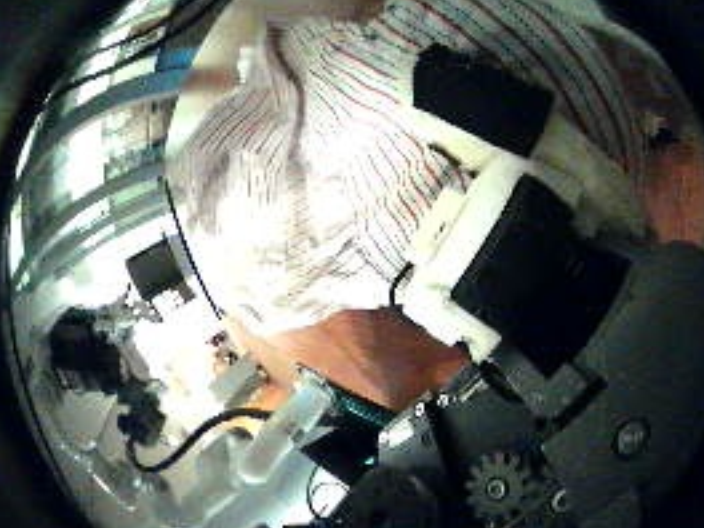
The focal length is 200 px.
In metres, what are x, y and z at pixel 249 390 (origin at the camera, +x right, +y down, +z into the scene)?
(-3.098, 3.664, 4.907)

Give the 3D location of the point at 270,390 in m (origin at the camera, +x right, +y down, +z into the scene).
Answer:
(-2.283, 3.412, 4.687)

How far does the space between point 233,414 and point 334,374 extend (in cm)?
38.2

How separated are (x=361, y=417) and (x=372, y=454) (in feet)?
0.420

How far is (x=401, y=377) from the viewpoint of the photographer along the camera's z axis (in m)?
0.182

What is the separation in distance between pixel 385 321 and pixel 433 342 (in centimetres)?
4.3

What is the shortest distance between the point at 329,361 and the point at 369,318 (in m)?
0.137

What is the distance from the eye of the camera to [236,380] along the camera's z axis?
15.823 feet

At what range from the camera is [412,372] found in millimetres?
168

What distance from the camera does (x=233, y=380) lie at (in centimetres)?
480.1

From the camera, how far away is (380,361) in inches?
7.54

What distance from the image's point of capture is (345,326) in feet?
0.659

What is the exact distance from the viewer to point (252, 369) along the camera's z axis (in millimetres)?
5163

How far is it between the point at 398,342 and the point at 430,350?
29mm

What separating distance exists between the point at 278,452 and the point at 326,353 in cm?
35.2

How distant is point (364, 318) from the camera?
17.7cm

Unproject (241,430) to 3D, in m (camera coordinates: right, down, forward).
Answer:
(-0.292, 0.416, 0.372)

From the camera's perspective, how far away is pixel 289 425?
383 mm
